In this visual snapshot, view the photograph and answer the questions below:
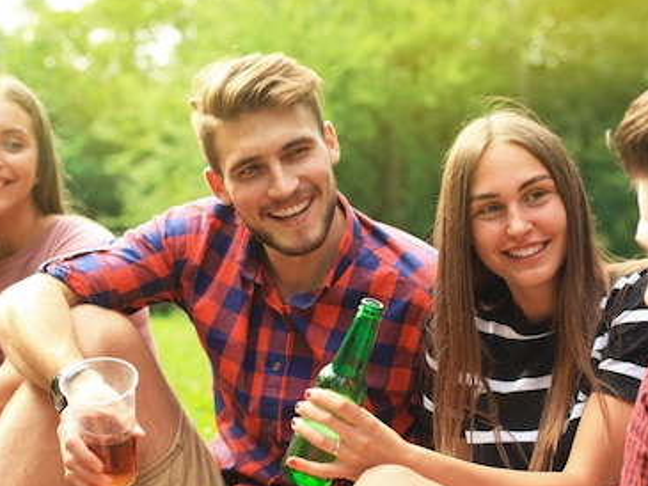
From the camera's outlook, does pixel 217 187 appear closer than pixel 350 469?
No

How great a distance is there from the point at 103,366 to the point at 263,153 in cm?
75

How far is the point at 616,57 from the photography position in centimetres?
2363

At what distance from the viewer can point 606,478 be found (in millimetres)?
2572

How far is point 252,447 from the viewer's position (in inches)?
125

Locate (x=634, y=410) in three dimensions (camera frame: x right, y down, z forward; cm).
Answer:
(67, 36, 235)

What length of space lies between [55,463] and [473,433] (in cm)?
112

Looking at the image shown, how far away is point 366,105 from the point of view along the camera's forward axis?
2512 cm

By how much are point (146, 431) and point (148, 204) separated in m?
24.9

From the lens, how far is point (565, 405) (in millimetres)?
2690

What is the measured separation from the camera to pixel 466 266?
2.85m

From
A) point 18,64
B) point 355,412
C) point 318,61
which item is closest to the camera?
point 355,412

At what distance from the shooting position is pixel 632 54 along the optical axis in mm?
23651

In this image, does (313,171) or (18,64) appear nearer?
(313,171)

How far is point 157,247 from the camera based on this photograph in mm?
3285

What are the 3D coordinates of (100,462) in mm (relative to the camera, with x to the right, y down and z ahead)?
(-534, 523, 2521)

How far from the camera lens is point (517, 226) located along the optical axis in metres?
2.74

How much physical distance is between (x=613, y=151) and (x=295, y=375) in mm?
1334

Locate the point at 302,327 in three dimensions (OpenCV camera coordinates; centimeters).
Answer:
(-6, 24, 310)

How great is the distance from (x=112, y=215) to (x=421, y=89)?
10.4 metres

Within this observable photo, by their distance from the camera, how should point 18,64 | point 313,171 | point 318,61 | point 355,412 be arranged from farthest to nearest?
point 18,64
point 318,61
point 313,171
point 355,412

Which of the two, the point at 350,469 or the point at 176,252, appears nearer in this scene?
the point at 350,469

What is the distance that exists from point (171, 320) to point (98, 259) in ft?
47.4
